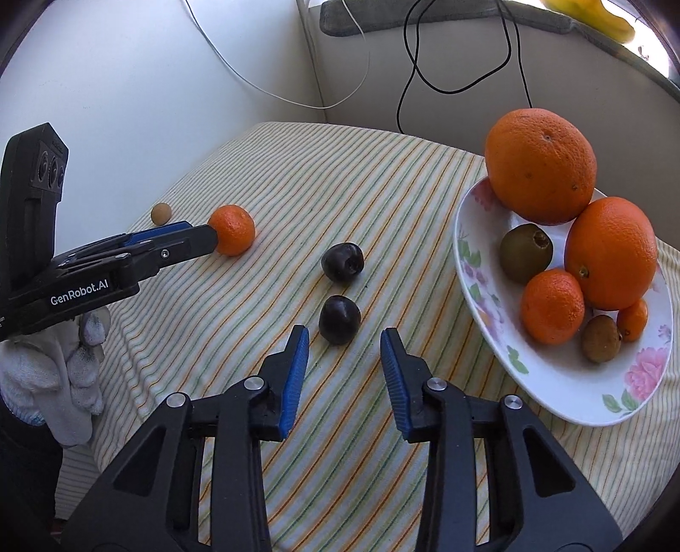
Q: From the camera's view, compared with the small dark fruit near (x=341, y=315), is the brown kiwi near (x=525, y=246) right or left?
A: right
Q: Would the gripper, opening to 38 millimeters, be wide enough for the small dark fruit near (x=341, y=315)?
A: yes
